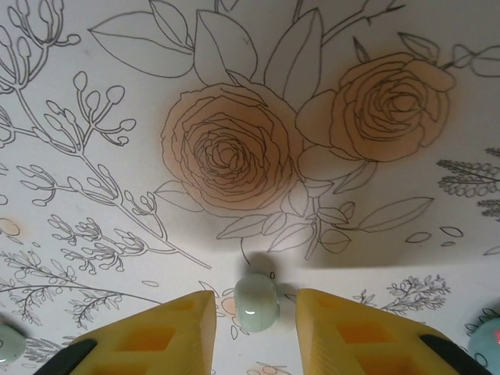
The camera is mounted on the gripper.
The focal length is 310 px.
Quick check: width of the mint earbud?
=> 1.4 cm
Report the longest visible dimension of the mint earbud.
[A] 4.2 cm
[B] 19.5 cm
[C] 2.0 cm
[D] 9.1 cm
=> [C] 2.0 cm
Depth estimate for the white tablecloth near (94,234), please.
[A] 11.1 cm
[B] 17.4 cm
[C] 7.1 cm
=> [A] 11.1 cm
